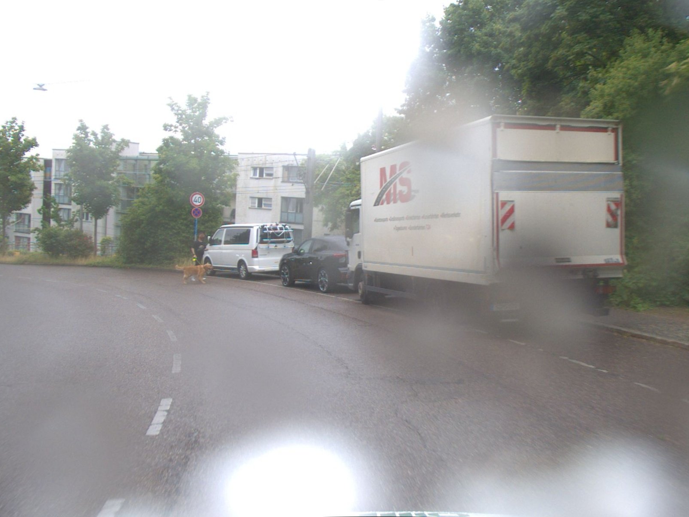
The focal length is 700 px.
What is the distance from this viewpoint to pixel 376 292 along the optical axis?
658 inches

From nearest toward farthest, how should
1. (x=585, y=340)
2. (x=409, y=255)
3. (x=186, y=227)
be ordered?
(x=585, y=340) → (x=409, y=255) → (x=186, y=227)

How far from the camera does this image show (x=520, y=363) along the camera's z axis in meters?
8.86

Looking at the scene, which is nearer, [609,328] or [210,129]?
[609,328]

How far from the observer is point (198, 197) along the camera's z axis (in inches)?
1183

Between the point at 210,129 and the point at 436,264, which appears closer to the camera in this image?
the point at 436,264

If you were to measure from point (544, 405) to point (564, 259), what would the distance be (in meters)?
4.92

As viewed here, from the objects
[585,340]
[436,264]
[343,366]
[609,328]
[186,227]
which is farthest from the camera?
[186,227]

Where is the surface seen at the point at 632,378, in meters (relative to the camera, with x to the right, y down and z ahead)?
(3.31, 1.31, 7.85)

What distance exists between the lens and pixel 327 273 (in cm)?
1982

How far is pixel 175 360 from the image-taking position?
960cm

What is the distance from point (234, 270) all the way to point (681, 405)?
21347mm

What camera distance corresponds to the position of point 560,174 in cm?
1125

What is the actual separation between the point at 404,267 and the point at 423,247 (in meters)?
1.07

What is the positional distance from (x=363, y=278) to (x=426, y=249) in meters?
4.32

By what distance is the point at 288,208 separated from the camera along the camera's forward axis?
215 feet

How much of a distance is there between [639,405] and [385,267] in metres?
8.96

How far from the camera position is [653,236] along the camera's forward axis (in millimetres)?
15359

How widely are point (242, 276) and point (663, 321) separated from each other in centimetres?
1643

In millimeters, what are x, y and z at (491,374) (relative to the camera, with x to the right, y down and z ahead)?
(1744, 1311, 8196)

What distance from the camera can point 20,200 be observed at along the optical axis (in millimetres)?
42414

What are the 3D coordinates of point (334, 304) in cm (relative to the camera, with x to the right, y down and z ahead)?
(-24, 108, 1723)

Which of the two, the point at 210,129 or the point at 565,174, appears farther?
the point at 210,129
